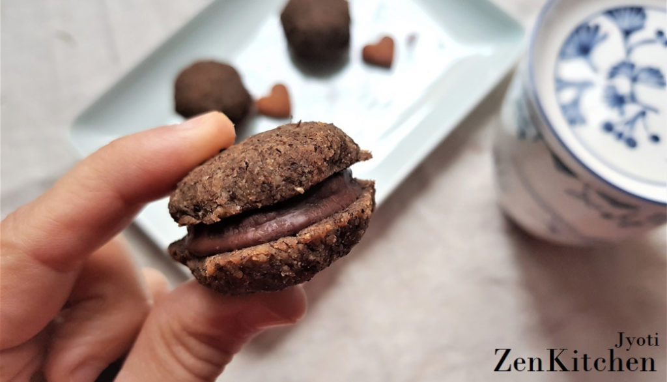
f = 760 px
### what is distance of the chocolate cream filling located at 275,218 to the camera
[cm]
15.6

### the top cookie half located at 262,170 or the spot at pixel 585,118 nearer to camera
top cookie half located at 262,170

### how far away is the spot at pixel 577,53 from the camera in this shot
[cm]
20.3

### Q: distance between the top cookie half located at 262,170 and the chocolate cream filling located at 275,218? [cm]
1.0

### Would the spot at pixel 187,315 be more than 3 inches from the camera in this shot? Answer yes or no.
Yes

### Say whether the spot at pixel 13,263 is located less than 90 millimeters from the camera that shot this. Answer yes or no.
No

